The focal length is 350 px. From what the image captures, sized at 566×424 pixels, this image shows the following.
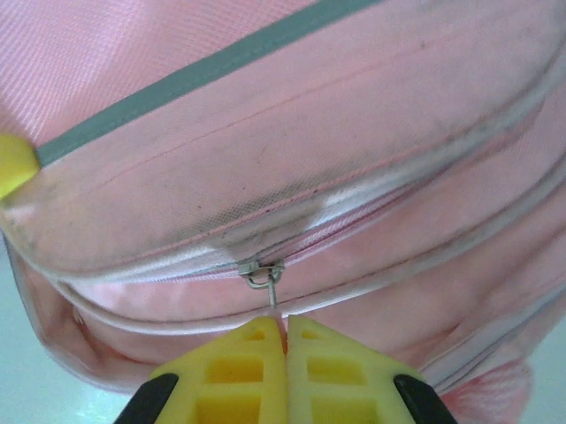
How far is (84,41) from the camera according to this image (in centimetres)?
14.4

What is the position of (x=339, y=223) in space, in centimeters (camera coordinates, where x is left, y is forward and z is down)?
(-2.5, 14.7, 0.5)

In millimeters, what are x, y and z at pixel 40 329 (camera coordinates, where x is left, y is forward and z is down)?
(122, 174, 60)

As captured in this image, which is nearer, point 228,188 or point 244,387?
point 244,387

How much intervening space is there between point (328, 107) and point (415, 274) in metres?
0.087

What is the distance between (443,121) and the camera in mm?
136

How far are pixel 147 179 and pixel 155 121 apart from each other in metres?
0.025

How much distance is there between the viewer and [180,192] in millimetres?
139

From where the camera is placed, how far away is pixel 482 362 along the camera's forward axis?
17.2 centimetres

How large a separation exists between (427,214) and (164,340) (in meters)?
0.139

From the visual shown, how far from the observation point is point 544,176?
15.3 cm

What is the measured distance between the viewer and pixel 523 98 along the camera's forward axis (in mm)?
141

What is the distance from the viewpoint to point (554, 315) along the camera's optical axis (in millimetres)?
171

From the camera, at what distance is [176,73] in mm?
145

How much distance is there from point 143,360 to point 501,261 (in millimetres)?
185

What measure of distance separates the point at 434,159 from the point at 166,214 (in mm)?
109

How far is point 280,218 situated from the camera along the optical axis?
13.5 cm

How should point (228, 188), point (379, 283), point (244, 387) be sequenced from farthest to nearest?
point (379, 283) → point (228, 188) → point (244, 387)

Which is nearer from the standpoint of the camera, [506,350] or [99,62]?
[99,62]

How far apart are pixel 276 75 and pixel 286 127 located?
2.3 cm

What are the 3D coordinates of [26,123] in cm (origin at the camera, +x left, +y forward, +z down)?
(11.1, 15.0, -3.8)

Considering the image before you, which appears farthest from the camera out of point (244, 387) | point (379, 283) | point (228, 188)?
point (379, 283)
